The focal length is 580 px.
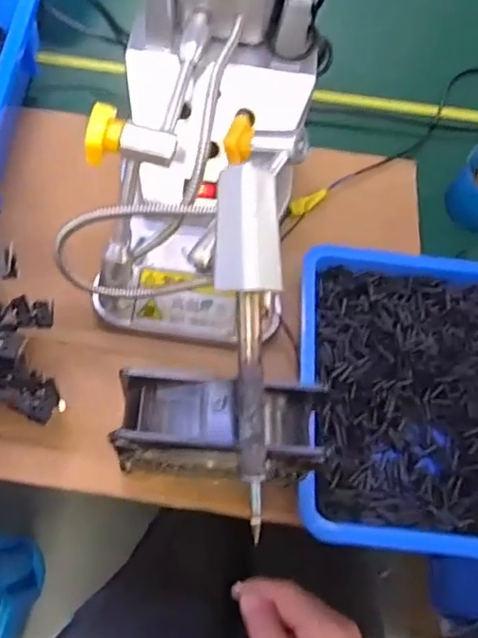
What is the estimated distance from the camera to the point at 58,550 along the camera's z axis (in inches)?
41.99

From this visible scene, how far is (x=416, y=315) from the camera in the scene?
47.1cm

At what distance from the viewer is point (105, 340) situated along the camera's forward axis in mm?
462

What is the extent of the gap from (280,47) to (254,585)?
1.354 ft

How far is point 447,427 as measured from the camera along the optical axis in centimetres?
44.6

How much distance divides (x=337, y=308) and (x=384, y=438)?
101 mm

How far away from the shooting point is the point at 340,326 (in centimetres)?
45.5

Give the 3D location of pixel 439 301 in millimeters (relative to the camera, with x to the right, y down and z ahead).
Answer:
(158, -18, 477)

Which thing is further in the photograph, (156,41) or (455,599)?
(455,599)

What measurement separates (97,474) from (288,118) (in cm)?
29.9

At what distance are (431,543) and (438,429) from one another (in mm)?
91

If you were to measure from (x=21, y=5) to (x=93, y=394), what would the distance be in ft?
1.124

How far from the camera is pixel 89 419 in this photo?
435 millimetres

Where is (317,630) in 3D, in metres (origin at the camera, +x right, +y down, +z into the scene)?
(0.054, 0.220, 0.450)

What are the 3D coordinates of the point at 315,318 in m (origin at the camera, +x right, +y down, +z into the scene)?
(0.057, -0.004, 0.452)

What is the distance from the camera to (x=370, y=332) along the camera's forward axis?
457mm

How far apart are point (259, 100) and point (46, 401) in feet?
0.897

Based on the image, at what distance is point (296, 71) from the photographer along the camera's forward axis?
0.428 meters

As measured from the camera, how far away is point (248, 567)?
695 millimetres
